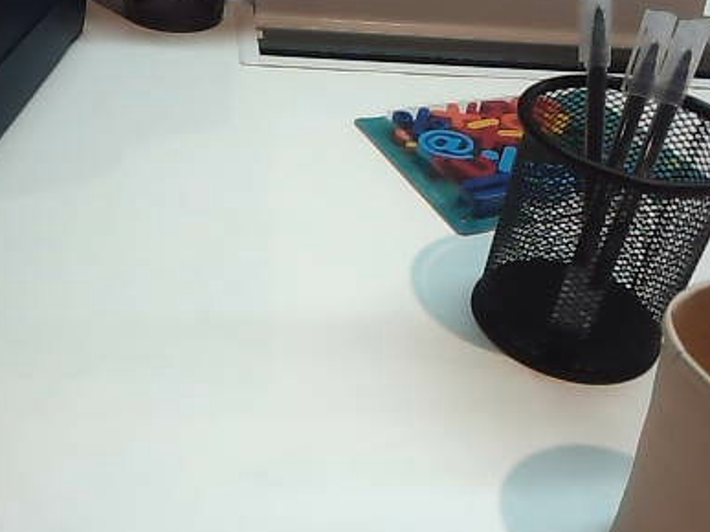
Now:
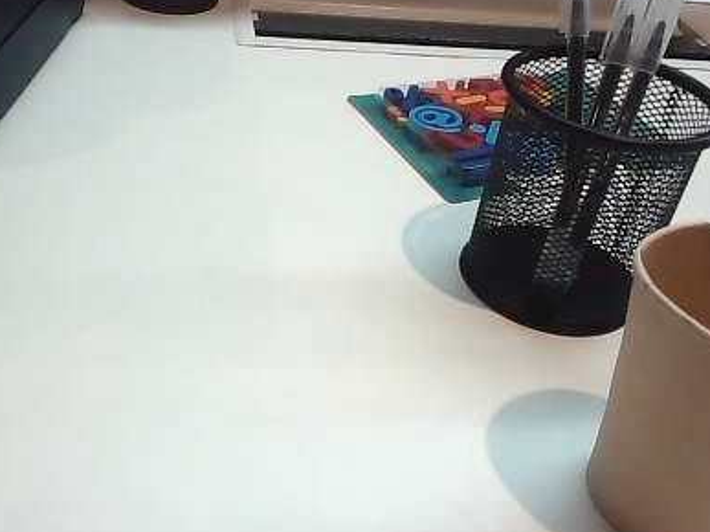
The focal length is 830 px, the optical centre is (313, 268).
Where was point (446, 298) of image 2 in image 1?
[457, 340]
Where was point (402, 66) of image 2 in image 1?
[411, 88]
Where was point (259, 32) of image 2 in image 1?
[264, 50]
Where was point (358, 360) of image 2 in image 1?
[363, 411]
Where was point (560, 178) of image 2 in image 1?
[578, 212]
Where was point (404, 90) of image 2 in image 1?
[413, 114]
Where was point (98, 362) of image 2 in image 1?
[86, 414]
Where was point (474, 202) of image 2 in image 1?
[487, 235]
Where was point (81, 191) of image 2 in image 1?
[75, 223]
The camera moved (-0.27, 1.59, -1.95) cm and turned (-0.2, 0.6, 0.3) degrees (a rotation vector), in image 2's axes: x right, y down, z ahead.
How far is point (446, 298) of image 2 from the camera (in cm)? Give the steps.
Same point in image 1: (457, 340)
Lens distortion: small
With the camera's turn undone = (457, 340) rotated by (0.2, -0.6, -0.3) degrees = (448, 336)
Parallax in y = 336 - 298 = 38 px
Pixels from centre = 336 - 268 = 68 px
Depth = (focal length * move down - pixels from centre * move ahead) / parallax = (830 * 1.59 - 68 * (-1.95)) / 38 = (1319.7 - (-132.6)) / 38 = 1452.3 / 38 = 38.2 cm
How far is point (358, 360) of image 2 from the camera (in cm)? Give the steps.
Same point in image 1: (363, 411)
Lens distortion: small
With the camera's turn undone = (363, 411) rotated by (0.2, -0.6, -0.3) degrees = (355, 408)
Parallax in y = 408 - 360 = 48 px
Pixels from centre = 408 - 268 = 140 px
Depth = (focal length * move down - pixels from centre * move ahead) / parallax = (830 * 1.59 - 140 * (-1.95)) / 48 = (1319.7 - (-273)) / 48 = 1592.7 / 48 = 33.2 cm
